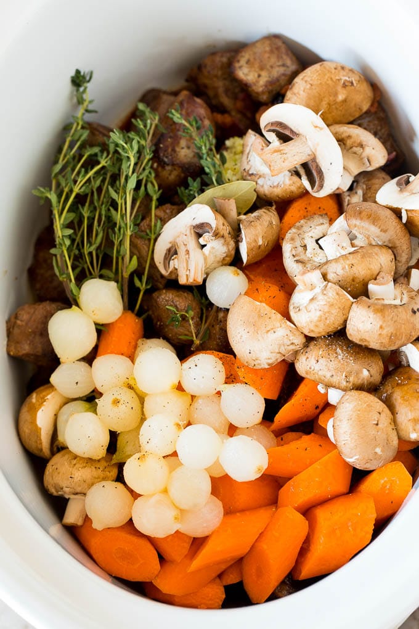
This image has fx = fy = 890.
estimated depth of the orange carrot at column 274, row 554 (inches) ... 15.4
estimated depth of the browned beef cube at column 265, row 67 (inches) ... 18.1
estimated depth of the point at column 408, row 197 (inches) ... 16.3
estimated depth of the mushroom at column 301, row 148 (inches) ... 16.8
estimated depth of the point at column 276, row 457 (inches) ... 15.9
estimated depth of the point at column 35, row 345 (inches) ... 17.2
